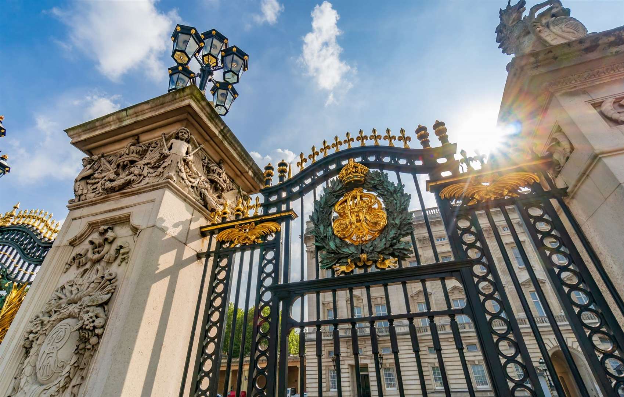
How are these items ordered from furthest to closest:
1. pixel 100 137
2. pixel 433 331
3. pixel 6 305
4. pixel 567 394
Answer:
1. pixel 567 394
2. pixel 6 305
3. pixel 100 137
4. pixel 433 331

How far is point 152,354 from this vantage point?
3.03 metres

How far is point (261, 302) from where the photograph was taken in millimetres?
3477

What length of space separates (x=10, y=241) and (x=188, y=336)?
5953mm

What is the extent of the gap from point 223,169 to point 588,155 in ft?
14.1

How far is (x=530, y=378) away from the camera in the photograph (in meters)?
2.40

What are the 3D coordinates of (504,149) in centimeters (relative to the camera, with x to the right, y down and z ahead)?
(230, -59, 356)

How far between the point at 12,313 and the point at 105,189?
13.9 ft

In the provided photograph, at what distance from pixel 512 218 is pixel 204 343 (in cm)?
1908

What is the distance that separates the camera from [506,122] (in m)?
3.56

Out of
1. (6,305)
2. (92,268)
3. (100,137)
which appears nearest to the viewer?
(92,268)

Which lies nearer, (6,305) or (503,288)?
(503,288)

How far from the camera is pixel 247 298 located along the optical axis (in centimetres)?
341

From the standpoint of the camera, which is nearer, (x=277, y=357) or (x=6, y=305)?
(x=277, y=357)

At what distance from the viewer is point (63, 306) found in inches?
127

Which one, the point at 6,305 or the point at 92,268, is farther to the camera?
the point at 6,305

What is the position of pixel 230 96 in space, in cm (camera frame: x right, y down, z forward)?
(-143, -178, 523)

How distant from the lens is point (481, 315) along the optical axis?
2695 mm

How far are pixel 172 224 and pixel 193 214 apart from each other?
0.40m

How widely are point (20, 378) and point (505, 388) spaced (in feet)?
14.7

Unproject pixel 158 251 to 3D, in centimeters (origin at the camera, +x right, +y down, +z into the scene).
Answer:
(-174, 60, 338)

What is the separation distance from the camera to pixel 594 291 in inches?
102

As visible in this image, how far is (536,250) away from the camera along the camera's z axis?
293 cm
